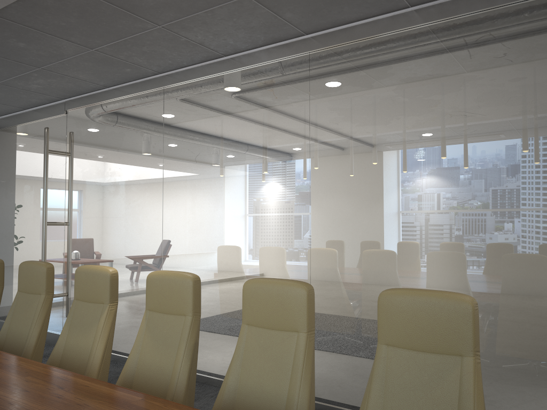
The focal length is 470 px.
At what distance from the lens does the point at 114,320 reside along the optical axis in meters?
3.30

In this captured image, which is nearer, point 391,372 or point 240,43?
point 391,372

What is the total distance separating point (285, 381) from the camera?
2364 mm

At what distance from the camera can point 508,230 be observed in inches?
137

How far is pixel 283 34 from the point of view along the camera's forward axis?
14.7 feet

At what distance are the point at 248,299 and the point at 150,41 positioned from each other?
3.13m

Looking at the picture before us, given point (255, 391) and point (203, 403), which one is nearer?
point (255, 391)

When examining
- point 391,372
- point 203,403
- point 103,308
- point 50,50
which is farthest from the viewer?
point 50,50

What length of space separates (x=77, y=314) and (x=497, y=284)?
10.2ft

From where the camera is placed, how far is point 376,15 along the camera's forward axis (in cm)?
408

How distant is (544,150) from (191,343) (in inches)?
109

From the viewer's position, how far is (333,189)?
4319 millimetres

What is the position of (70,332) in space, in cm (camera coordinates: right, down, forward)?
(-146, 92, 341)

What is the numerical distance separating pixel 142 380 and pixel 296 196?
2.26m

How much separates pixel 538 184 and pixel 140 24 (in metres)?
3.53

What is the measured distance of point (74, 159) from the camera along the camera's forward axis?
21.8 feet

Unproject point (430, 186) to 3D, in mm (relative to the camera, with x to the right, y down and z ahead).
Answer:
(1266, -149, 3824)

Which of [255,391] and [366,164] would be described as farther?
[366,164]

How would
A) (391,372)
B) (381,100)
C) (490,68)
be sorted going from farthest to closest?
(381,100) > (490,68) > (391,372)

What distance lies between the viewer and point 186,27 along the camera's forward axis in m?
4.32

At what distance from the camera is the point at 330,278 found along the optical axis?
14.1 ft

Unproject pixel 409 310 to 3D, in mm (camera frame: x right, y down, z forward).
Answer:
(600, 465, 2089)

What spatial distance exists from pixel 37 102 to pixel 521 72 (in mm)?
6294
